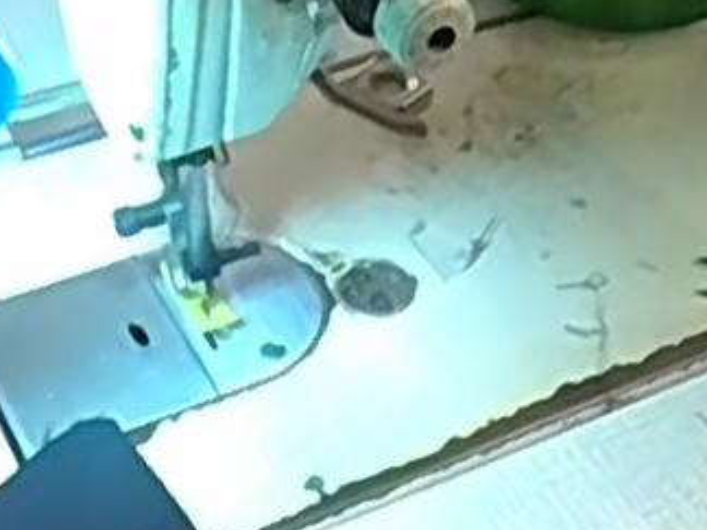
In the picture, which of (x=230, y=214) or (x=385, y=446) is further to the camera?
(x=230, y=214)

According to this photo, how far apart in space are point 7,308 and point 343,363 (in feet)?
0.327

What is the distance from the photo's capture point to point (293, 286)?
0.428 meters

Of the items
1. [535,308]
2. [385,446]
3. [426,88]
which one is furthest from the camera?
[426,88]

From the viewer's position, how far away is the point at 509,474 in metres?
0.378

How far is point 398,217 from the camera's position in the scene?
45.2 centimetres

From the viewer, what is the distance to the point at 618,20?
53.0 cm

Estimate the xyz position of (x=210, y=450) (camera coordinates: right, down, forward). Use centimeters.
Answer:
(-3.8, 4.9, 38.2)

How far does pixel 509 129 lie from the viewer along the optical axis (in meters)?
0.488

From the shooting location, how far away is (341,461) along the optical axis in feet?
1.244

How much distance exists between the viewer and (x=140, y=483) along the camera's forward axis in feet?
1.120

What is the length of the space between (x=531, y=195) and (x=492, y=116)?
0.147 feet

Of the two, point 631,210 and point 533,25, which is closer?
point 631,210

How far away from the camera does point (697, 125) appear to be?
0.492 m

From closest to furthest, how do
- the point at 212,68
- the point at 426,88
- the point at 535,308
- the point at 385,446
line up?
the point at 212,68 < the point at 385,446 < the point at 535,308 < the point at 426,88

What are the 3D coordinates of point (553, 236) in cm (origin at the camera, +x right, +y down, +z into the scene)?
(6.3, -0.9, 44.7)

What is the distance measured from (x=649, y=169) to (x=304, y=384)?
0.149m

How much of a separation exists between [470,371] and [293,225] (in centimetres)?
8.0

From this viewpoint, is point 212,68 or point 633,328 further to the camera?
point 633,328

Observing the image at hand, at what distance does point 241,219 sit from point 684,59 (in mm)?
180

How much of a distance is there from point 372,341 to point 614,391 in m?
0.071

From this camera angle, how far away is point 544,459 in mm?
381

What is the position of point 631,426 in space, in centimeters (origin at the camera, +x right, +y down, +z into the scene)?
(7.6, 4.4, 38.9)
